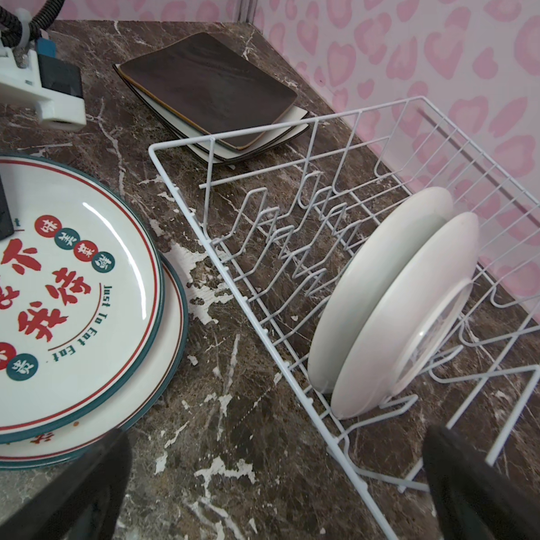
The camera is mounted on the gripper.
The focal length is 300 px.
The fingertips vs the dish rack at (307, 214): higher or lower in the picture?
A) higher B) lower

B

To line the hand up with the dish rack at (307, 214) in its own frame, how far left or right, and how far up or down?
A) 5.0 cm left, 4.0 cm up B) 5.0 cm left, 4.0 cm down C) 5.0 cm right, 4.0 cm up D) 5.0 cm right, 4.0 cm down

D

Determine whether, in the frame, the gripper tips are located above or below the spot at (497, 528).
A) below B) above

B

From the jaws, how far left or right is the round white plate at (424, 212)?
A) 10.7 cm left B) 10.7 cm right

B

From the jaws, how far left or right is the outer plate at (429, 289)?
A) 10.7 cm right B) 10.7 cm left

A

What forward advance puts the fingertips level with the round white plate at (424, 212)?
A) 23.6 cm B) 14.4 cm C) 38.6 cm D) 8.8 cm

B

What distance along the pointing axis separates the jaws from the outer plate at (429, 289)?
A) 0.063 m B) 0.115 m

B

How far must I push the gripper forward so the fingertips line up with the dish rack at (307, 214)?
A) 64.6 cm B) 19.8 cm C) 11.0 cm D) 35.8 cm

D

